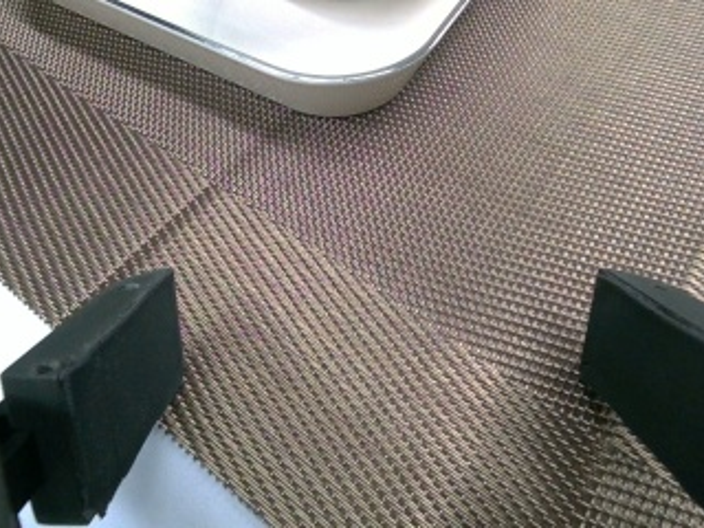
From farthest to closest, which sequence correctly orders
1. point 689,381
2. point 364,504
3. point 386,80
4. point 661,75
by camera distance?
point 661,75 → point 386,80 → point 364,504 → point 689,381

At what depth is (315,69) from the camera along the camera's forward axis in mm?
138

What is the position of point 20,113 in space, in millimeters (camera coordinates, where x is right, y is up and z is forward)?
(-95, 43, 134)

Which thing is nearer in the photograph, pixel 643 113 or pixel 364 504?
pixel 364 504

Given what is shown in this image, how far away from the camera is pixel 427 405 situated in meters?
0.099

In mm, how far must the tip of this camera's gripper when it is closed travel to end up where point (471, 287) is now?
21

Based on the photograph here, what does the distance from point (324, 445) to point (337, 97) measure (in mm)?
81

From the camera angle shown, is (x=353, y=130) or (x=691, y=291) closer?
(x=691, y=291)

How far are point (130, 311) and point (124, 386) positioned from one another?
1.1 centimetres

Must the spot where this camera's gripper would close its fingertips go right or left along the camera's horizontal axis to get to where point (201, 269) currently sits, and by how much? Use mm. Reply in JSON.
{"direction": "left", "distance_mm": 42}

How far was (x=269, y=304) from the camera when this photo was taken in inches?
4.25

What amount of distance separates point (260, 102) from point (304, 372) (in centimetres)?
8.0

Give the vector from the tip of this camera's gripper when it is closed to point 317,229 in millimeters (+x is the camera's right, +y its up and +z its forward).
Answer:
(-15, 15, 5)

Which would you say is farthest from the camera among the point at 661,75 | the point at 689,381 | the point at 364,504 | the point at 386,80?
the point at 661,75

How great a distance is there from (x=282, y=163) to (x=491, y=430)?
0.081m

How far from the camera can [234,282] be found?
110mm

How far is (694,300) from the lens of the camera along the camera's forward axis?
0.074 meters

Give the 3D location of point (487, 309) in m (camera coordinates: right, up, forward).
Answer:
(0.030, -0.010, 0.109)

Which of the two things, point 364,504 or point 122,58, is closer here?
point 364,504

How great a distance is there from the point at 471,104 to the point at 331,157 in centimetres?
4.5

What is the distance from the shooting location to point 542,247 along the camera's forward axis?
0.382 ft

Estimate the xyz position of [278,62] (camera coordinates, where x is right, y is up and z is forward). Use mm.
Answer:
(-22, 59, 139)

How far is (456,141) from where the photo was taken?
0.428 ft

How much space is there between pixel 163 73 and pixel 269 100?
0.034 meters

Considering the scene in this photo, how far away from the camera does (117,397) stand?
2.62 inches

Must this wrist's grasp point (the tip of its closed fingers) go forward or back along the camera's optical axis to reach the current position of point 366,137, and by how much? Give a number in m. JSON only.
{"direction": "forward", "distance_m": 0.018}

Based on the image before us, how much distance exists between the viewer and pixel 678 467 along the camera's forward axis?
69mm
